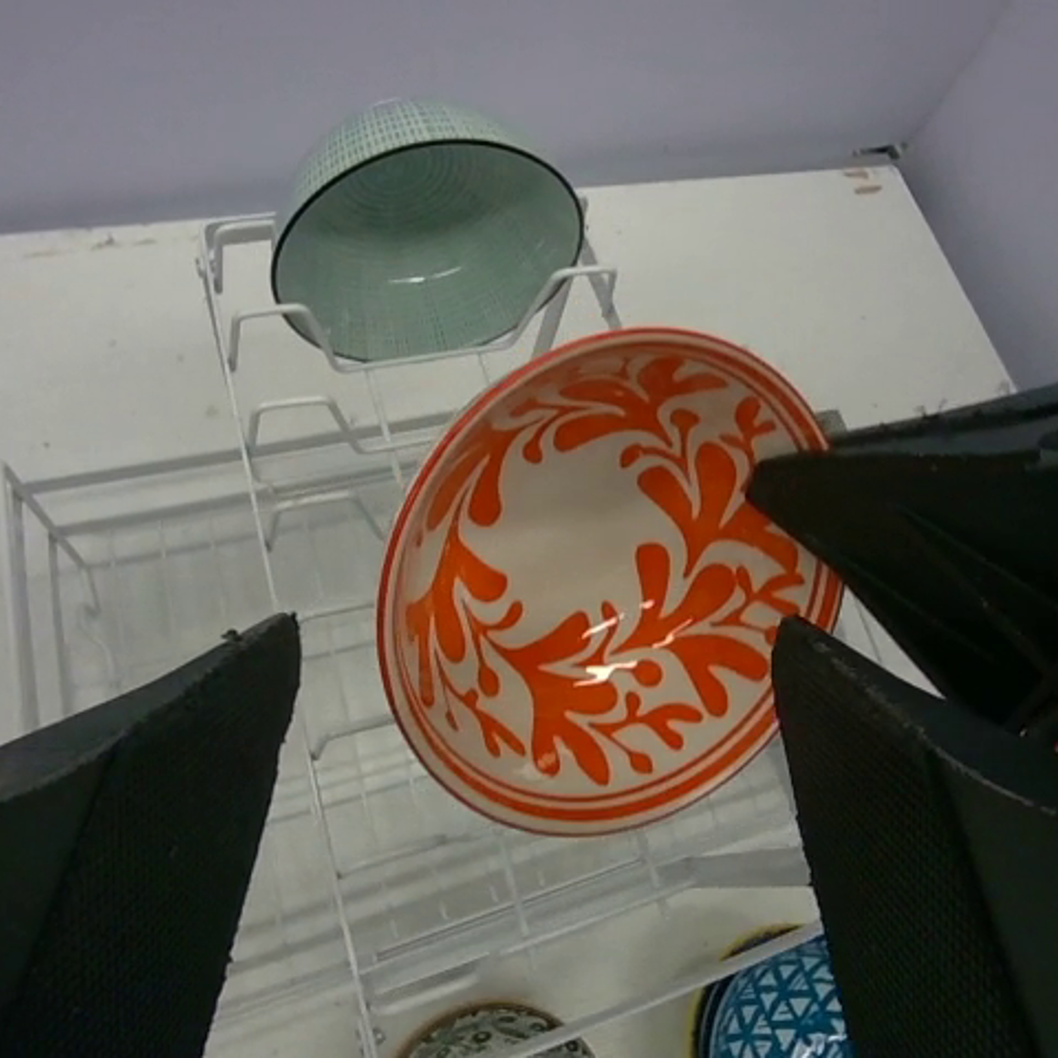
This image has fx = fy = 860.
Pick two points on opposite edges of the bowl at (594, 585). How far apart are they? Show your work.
Actual size ≈ 11.1 cm
Opposite edges: (478, 812), (739, 347)
Size in the image = √((739 − 478)² + (812 − 347)²) = 533 px
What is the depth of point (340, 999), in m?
0.448
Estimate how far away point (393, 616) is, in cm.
17.0
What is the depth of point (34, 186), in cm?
56.0
